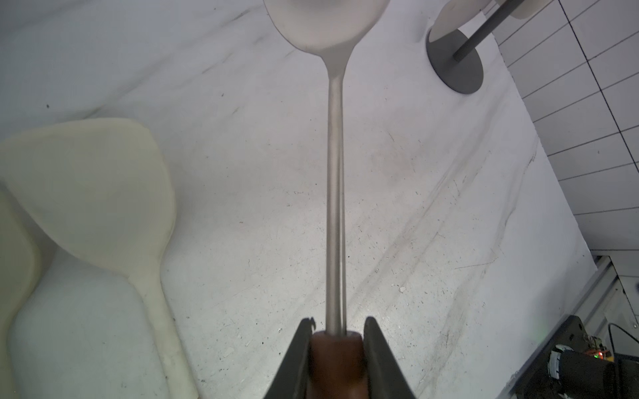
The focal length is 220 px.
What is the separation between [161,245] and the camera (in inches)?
7.81

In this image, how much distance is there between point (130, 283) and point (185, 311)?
5.0cm

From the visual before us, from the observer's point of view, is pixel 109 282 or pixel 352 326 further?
pixel 352 326

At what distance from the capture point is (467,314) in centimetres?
32.3

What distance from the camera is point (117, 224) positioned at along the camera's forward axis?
0.598 ft

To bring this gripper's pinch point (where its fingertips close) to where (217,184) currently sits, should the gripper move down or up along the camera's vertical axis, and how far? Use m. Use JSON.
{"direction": "up", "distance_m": 0.066}

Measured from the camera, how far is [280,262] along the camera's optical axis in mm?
243

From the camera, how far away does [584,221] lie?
0.507 m

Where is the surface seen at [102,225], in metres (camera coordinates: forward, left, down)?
(0.178, 0.182, 0.019)

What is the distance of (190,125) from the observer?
0.235 metres

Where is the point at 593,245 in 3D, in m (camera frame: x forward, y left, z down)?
(0.507, -0.597, 0.096)

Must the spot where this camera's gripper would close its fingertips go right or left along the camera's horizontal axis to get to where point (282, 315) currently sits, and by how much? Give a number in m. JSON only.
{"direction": "left", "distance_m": 0.051}

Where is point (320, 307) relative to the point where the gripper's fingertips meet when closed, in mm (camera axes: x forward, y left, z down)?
(154, 11, 61)

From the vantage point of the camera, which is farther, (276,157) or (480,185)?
(480,185)

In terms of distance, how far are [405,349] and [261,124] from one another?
0.311 metres

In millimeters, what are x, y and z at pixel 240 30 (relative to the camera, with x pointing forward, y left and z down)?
(277, 112, -197)

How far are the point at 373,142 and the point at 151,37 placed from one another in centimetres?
27.9

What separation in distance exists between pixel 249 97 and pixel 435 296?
341 millimetres

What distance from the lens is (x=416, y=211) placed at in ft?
1.064

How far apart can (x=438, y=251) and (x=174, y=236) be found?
0.326 m

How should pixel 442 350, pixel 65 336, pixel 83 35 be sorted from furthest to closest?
pixel 442 350 > pixel 83 35 > pixel 65 336

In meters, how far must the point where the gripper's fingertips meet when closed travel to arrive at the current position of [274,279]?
0.156

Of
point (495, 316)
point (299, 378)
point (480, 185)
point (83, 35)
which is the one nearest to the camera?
point (299, 378)

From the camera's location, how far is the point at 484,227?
369 mm

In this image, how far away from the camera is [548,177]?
468mm

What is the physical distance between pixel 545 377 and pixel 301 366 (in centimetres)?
48.2

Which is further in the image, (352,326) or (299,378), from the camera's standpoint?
(352,326)
